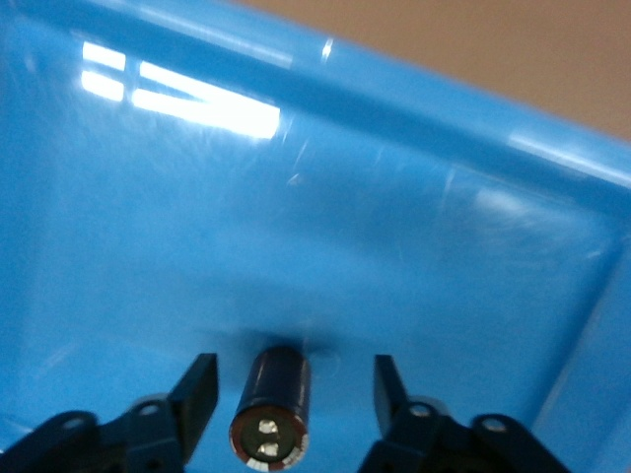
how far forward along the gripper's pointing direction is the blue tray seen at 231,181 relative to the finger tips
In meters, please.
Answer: 0.012 meters.
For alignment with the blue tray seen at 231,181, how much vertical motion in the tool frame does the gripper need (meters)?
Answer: Up: 0.088 meters.
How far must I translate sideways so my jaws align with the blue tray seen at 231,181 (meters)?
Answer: Left: 0.028 meters.
